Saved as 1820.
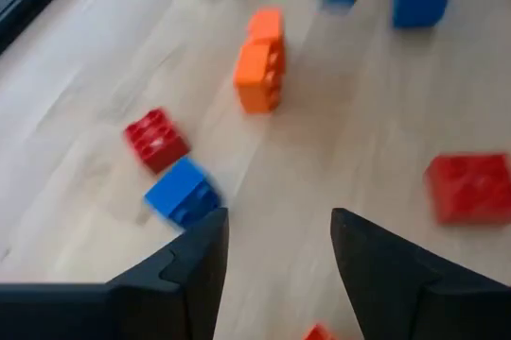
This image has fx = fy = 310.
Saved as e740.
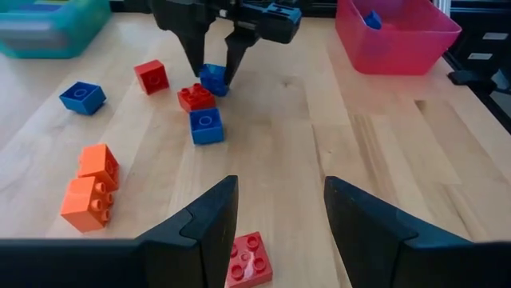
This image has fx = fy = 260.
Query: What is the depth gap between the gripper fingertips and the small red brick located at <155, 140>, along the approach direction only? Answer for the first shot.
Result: 9.2 cm
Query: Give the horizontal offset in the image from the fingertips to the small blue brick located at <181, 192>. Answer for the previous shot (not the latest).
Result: 4.5 cm left
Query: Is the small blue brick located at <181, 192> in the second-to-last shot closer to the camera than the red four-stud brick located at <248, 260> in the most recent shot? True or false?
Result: True
